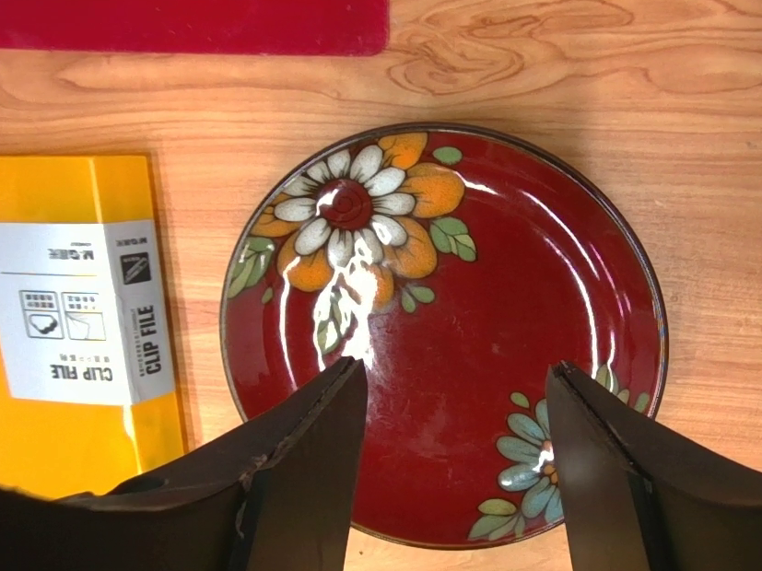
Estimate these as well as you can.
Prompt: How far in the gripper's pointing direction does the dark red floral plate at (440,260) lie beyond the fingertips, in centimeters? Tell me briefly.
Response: 6.2 centimeters along the approach axis.

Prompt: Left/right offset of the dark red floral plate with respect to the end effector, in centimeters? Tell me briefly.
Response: Should be 0.5 centimeters left.

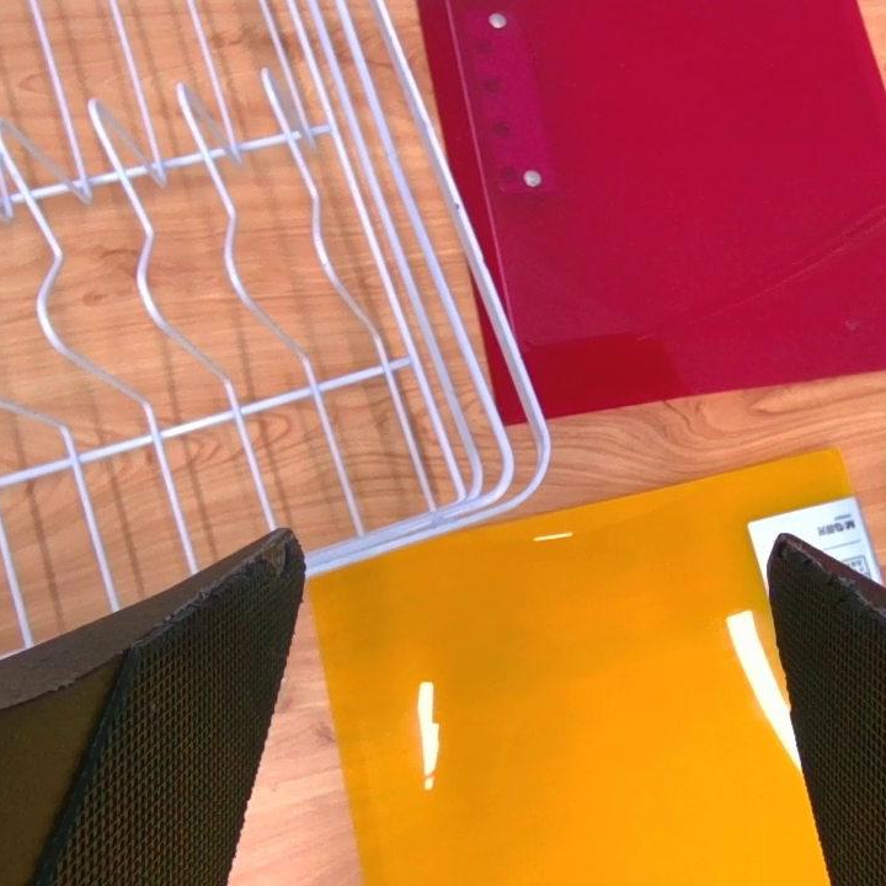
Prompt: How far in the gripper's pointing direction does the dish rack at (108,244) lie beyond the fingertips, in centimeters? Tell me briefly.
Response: 20.2 centimeters along the approach axis.

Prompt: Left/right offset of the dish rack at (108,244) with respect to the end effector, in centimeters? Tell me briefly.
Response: Should be 18.4 centimeters left.

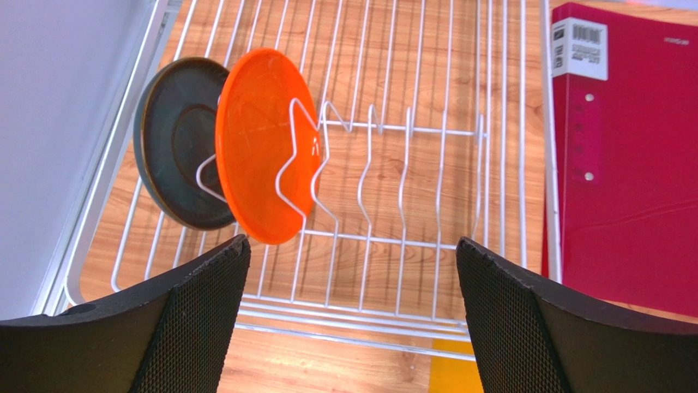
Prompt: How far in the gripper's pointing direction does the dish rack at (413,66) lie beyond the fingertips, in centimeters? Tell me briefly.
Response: 28.2 centimeters along the approach axis.

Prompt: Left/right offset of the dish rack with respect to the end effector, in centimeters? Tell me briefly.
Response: Should be 6.3 centimeters right.

